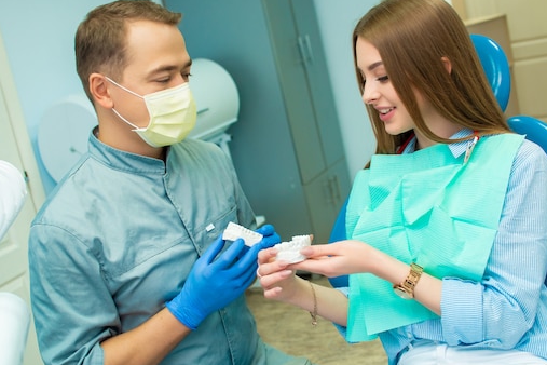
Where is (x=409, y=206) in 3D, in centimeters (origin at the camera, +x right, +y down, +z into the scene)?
(27, 5, 136)

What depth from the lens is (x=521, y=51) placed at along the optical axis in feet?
17.6

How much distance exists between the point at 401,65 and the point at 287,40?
2612 mm

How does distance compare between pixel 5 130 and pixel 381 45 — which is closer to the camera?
pixel 381 45

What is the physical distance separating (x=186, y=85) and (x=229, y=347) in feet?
1.86

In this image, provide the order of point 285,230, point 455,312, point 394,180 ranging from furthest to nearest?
point 285,230 → point 394,180 → point 455,312

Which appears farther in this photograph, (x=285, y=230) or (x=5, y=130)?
(x=285, y=230)

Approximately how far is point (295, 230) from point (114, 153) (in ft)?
8.37

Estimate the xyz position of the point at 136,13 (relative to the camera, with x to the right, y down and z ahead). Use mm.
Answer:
(-277, -342, 1418)

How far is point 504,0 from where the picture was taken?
534 cm

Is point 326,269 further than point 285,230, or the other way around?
point 285,230

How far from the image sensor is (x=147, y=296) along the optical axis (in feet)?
4.52

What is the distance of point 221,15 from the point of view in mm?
3799

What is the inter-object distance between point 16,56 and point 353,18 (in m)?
2.08

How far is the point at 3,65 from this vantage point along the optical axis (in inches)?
111

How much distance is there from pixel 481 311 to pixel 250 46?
2794mm

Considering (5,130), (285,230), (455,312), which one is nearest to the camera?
(455,312)

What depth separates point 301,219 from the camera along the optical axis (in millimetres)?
3893

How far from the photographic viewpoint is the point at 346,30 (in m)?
4.27

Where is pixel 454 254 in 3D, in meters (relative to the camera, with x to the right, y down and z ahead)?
(0.33, 0.13, 1.26)

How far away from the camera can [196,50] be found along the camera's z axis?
12.9 feet

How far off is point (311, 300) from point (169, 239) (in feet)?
1.04

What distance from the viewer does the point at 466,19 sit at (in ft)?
18.0
